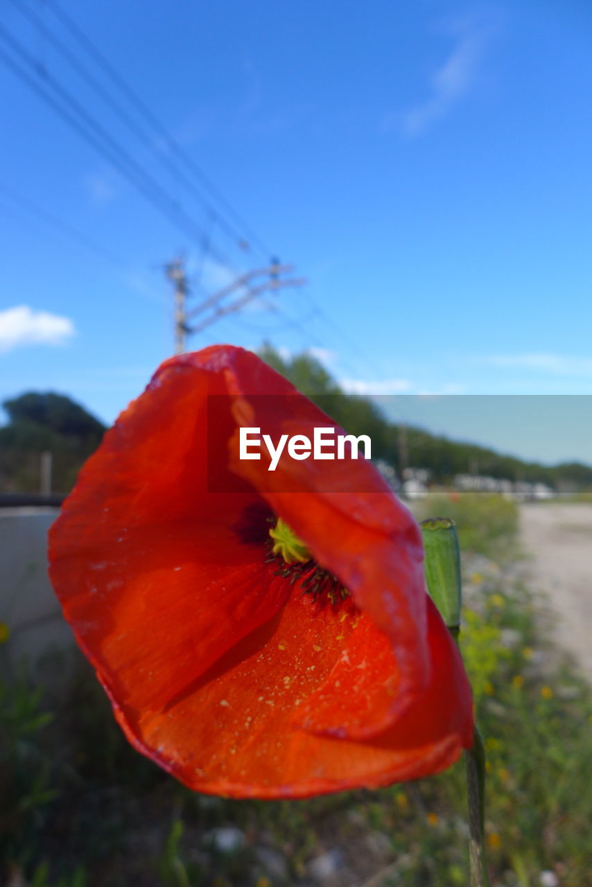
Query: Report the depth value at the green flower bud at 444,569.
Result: 13.4 centimeters.
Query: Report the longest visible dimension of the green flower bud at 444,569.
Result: 1.8 centimeters.
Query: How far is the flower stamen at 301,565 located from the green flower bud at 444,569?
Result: 2.3 centimeters.
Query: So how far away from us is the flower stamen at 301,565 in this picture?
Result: 14.4 centimeters.
